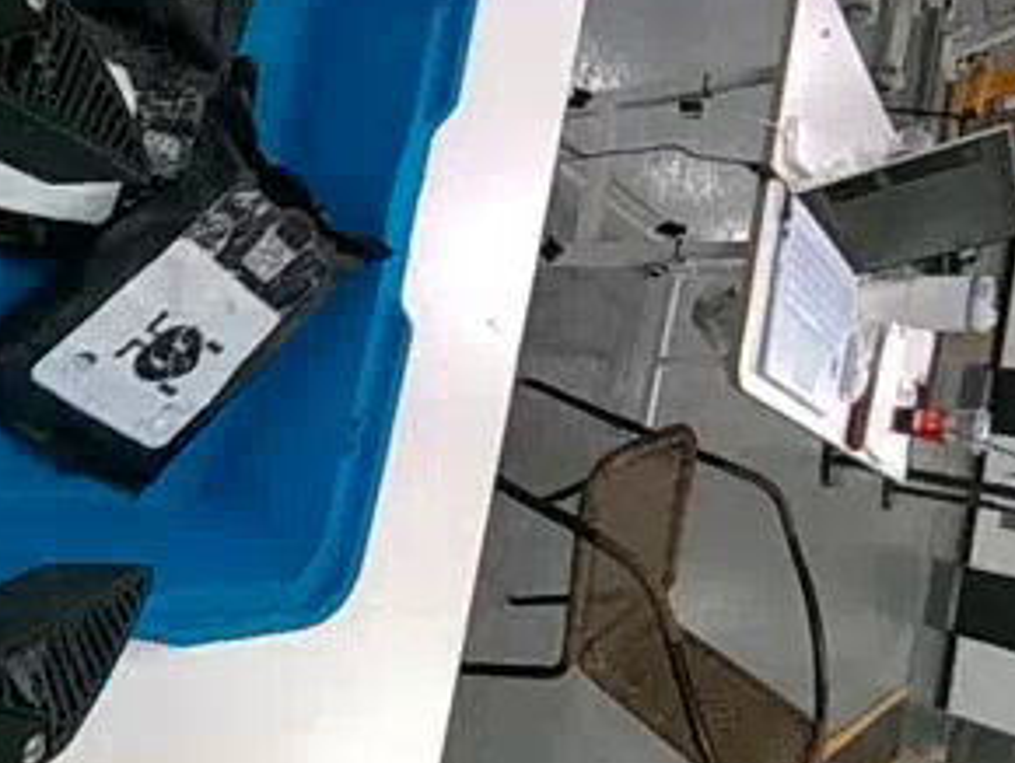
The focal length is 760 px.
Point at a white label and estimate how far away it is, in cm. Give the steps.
Position in the image: (152, 358)
Edge pixels: (92, 414), (228, 278)
Span in the image = √((228 - 92)² + (414 - 278)²) = 192 px
Physical span ≈ 6.4 cm
Distance from the camera = focal length × physical span / span in the image = 760 × 6.4 / 192 = 25.3 cm
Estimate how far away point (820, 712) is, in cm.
137.2
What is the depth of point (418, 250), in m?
0.405
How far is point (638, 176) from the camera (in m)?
2.149
